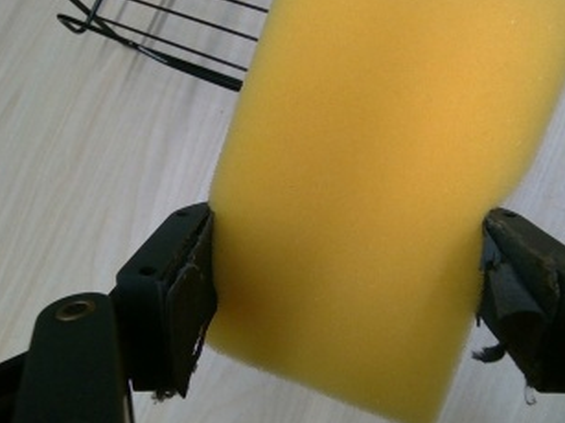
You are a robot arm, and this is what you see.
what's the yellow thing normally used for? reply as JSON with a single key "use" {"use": "wiping and cleaning surfaces"}
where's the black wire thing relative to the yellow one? behind it, to the upper left
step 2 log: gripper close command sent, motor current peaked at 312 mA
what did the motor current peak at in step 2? It peaked at 312 mA.
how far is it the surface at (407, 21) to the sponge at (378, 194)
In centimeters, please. 4.0 cm.
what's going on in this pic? A black two-jaw gripper has a yellow sponge between its jaws above a pale wood-grain surface, with part of a black wire rack behind it.
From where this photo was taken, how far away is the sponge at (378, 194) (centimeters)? 9.2 cm.
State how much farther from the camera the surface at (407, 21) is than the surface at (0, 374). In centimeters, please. 2.5 cm.
